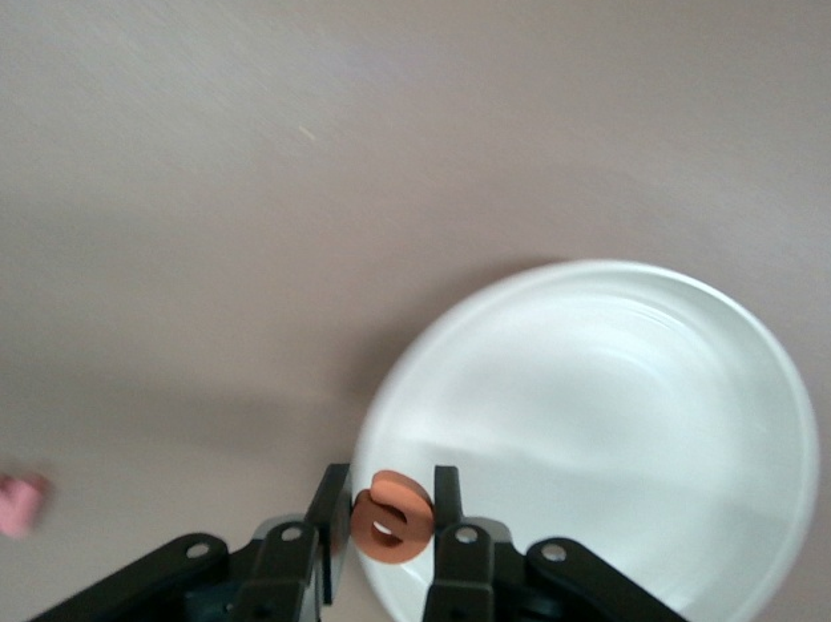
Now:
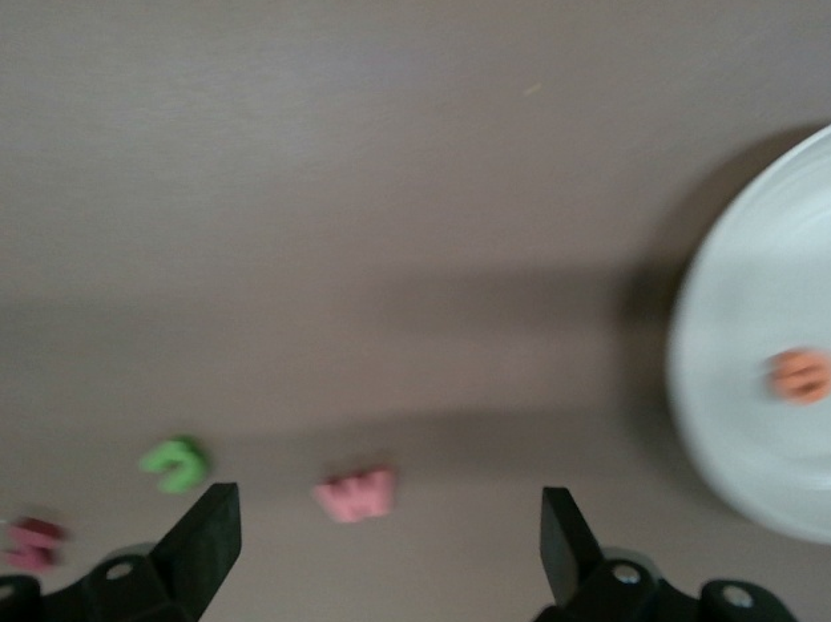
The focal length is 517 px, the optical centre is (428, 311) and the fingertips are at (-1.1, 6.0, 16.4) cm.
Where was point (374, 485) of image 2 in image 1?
[14, 500]
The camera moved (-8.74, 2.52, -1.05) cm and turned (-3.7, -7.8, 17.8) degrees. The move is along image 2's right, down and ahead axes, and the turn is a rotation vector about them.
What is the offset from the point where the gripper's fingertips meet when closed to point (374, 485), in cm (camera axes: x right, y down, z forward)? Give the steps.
Match in image 1: (14, 500)
Lens distortion: small
Without the rotation = (14, 500) rotated by (3.7, 7.8, -17.8) degrees = (188, 544)
Disparity in x = 188 - 374 = -186 px
Pixels from centre = 188 - 428 = -240 px
Depth = (focal length · move right - pixels from centre · move ahead) / disparity = (517 · (-8.74) - (-240) · (-1.05)) / (-186) = (-4518.58 - 252) / (-186) = -4770.58 / (-186) = 25.6 cm
Right of the camera = (x - centre x) · depth / focal length = (374 - 428) · 25.6 / 517 = -2.7 cm
Down from the camera = (y - centre y) · depth / focal length = (485 - 311) · 25.6 / 517 = 8.6 cm
From the fingertips = (right, down, depth) - fingertips = (-2.7, 8.6, 25.6) - (-1.1, 6.0, 16.4) = (-1.6, 2.6, 9.2) cm
Between the fingers? no
